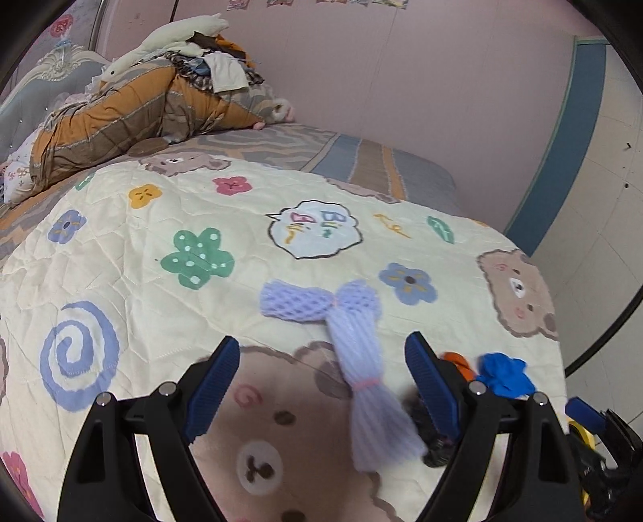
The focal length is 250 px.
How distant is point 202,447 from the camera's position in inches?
5.44

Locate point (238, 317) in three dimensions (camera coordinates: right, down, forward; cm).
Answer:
(-8.7, 4.6, 24.3)

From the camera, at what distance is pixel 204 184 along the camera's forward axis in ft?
1.347

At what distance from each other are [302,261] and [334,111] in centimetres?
140.3

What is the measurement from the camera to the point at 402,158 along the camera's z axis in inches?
46.08

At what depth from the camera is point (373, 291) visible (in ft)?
0.856

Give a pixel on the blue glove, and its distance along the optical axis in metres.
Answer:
[502,374], 0.207 metres

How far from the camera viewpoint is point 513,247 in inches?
16.88

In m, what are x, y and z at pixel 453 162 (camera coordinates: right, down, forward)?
(0.831, -0.701, 1.284)

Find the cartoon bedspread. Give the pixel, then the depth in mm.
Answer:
[169, 313], 221 mm

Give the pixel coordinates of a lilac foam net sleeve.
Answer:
[362,370]

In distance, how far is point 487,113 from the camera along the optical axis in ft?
3.282

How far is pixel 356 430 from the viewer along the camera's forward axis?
15.3 cm

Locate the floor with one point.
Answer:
(595, 241)

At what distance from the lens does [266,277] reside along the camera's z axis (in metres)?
0.289

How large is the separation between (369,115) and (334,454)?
1.588 m

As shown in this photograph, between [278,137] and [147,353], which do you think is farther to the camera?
[278,137]

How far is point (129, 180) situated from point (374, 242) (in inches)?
17.68

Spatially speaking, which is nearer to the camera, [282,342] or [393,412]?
[393,412]

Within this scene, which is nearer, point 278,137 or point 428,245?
point 428,245

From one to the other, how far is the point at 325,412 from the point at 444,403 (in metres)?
0.146
